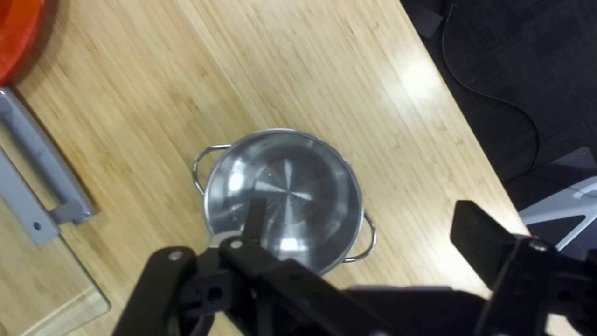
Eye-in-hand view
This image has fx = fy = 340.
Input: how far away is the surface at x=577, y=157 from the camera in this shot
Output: approximately 109.7 centimeters
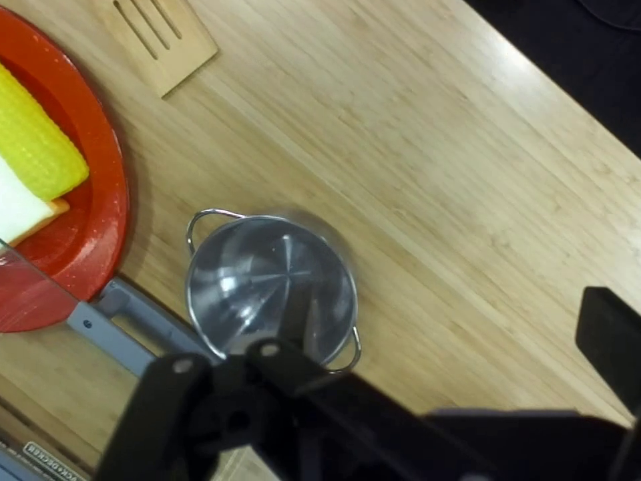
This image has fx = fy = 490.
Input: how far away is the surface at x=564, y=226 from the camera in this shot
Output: approximately 34.3 centimeters
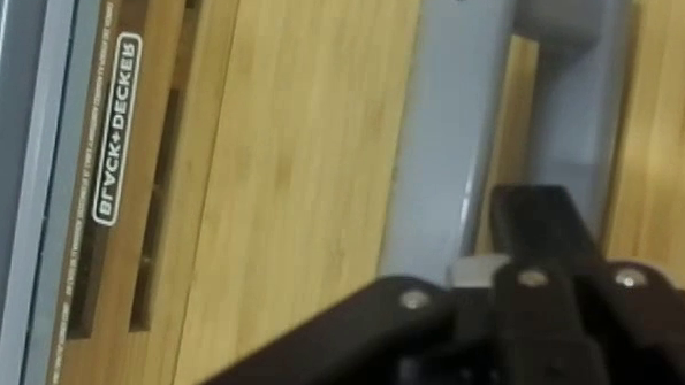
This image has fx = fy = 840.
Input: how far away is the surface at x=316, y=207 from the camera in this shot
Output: approximately 29.5 centimeters
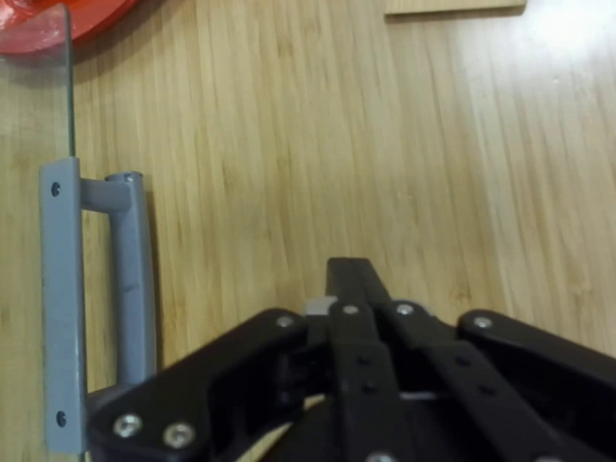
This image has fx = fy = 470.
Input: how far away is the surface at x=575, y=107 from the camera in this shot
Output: approximately 19.2 centimeters
